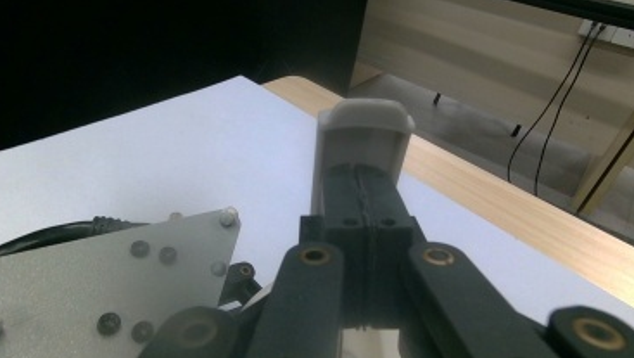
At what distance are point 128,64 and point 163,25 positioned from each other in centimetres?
10.2

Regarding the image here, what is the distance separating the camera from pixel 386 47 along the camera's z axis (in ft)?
5.015

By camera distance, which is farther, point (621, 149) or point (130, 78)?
point (621, 149)

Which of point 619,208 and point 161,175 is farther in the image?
point 619,208

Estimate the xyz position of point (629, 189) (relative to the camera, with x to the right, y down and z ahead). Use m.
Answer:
(1.241, 0.041, 1.472)

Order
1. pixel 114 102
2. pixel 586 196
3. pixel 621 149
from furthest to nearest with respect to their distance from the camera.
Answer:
pixel 586 196 > pixel 621 149 > pixel 114 102

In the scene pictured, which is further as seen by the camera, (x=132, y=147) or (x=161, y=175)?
(x=132, y=147)

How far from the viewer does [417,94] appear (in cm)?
203.0

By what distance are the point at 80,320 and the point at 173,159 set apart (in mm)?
307

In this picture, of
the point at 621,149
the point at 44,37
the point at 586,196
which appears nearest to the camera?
the point at 44,37

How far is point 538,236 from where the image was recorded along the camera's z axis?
1.164 ft

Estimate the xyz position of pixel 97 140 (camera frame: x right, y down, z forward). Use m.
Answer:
(-0.227, -0.039, 0.387)

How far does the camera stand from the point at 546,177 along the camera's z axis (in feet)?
4.997

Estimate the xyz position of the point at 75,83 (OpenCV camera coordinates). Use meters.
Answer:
(-0.423, -0.167, 0.652)

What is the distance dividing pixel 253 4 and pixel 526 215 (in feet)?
2.469

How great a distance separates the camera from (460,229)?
0.322 metres

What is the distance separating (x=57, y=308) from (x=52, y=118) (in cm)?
71.0

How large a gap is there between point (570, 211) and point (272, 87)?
1308 millimetres

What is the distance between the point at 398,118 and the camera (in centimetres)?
11.8

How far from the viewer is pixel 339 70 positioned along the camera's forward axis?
4.235 feet

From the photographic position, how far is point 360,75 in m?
2.017

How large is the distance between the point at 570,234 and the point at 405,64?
4.175ft

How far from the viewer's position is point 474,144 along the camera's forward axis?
1.690 m
